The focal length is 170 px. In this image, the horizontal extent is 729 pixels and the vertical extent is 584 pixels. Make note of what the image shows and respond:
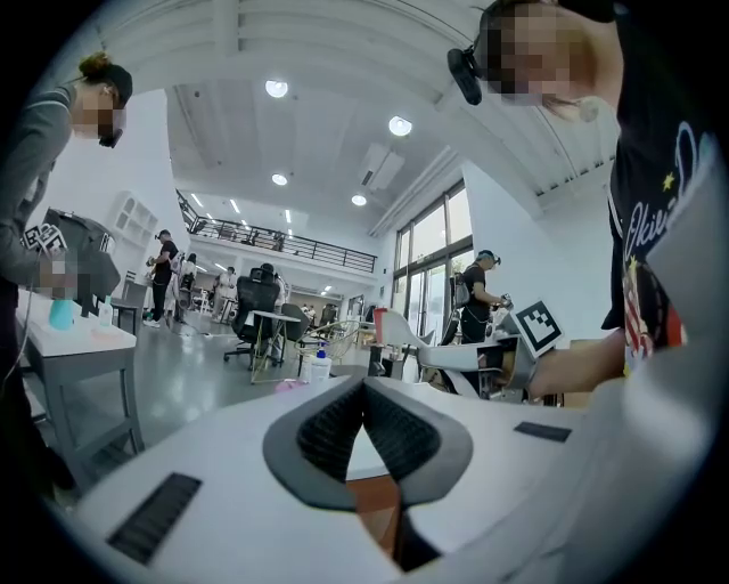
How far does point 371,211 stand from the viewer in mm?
6442

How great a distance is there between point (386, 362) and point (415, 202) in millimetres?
5165

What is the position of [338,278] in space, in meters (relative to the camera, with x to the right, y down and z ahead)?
(-0.854, -0.359, 6.339)

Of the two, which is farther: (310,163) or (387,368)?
(310,163)

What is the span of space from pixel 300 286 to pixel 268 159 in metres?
5.10

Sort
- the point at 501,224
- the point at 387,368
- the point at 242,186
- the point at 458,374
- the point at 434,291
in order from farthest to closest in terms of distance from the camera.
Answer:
the point at 242,186, the point at 434,291, the point at 501,224, the point at 387,368, the point at 458,374

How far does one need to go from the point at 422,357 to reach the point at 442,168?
4799 mm

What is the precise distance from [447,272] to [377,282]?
3.03 metres

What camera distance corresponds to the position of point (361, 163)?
15.088ft

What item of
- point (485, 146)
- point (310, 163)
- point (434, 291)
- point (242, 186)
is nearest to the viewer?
point (485, 146)

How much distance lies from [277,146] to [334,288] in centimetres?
549.8

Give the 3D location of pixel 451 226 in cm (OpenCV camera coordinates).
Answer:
(215.8, -149.5, 373.4)

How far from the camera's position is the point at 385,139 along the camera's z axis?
3.71 m

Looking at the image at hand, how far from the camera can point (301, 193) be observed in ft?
19.23

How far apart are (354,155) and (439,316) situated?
504.3 centimetres

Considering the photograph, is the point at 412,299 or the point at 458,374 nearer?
the point at 458,374

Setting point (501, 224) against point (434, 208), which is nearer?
point (501, 224)

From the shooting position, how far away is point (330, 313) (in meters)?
4.46

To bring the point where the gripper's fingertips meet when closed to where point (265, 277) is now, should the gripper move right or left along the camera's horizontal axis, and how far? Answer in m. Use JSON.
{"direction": "left", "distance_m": 1.071}

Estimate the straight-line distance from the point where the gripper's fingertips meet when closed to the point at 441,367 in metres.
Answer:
0.12

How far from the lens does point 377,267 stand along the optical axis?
6616 millimetres

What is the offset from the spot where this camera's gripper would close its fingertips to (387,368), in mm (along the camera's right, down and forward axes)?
(85, 236, 472)

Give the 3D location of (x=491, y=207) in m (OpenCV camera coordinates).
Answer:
(2.250, -1.416, 2.408)

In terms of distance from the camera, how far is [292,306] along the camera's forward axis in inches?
72.11

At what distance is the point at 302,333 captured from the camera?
5.833 ft

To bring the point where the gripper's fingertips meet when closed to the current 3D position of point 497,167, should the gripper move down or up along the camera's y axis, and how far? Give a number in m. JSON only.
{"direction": "up", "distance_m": 1.276}

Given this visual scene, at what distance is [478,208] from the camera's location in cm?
266.7
